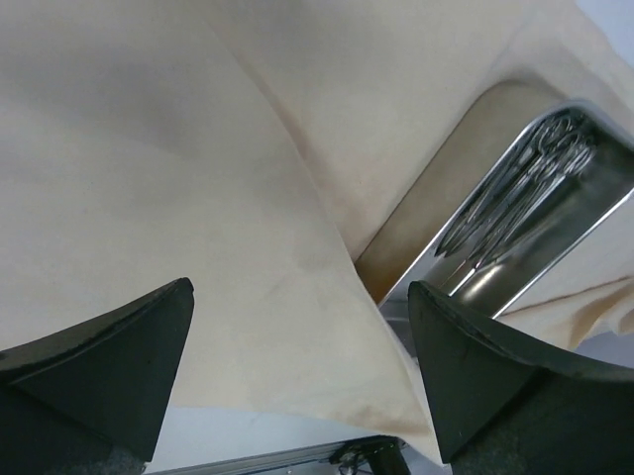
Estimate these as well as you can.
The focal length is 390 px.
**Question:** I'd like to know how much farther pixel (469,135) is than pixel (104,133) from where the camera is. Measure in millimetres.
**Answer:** 60 mm.

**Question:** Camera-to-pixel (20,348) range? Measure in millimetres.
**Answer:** 82 mm.

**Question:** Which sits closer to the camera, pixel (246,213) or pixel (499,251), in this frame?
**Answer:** Pixel (246,213).

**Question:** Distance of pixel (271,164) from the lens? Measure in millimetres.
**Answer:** 208 mm.

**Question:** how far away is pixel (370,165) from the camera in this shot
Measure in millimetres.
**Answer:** 234 mm.

